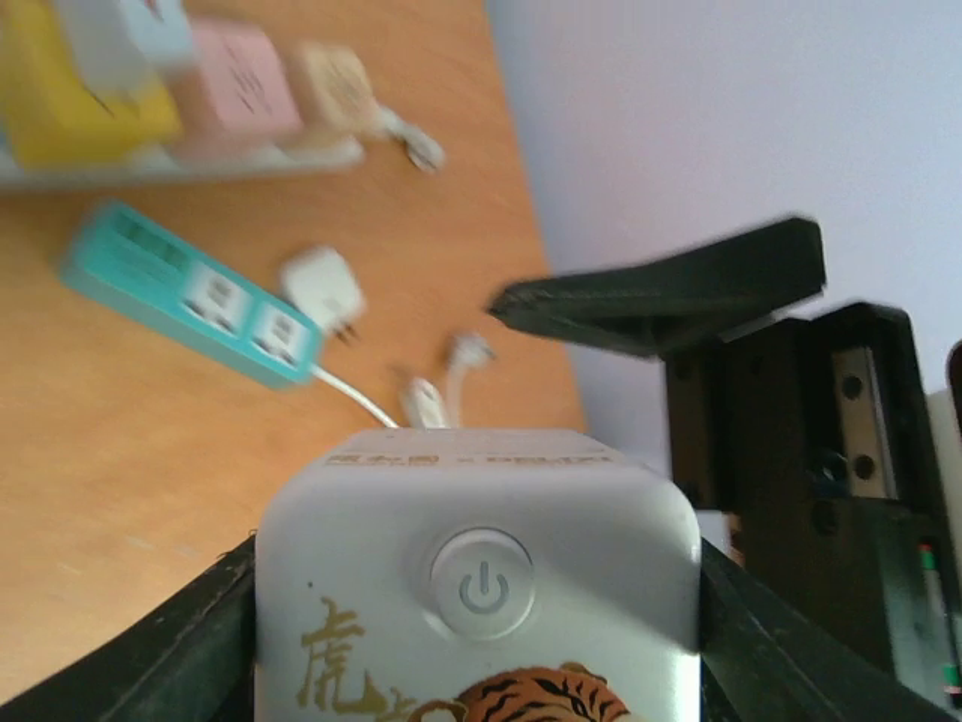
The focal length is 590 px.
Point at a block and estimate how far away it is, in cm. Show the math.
Pixel: (125, 41)
Opposite edges: (71, 46), (193, 46)
Size in pixels = 193 − 71 = 122 px
True size ≈ 5.6 cm
Depth = focal length × true size / size in pixels = 590 × 5.6 / 122 = 27.1 cm
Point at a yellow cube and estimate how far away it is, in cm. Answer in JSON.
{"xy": [57, 124], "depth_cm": 26.5}
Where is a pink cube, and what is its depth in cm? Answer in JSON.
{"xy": [235, 101], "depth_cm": 33.8}
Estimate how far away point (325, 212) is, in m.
0.496
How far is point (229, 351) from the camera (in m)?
0.377
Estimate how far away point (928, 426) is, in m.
0.142
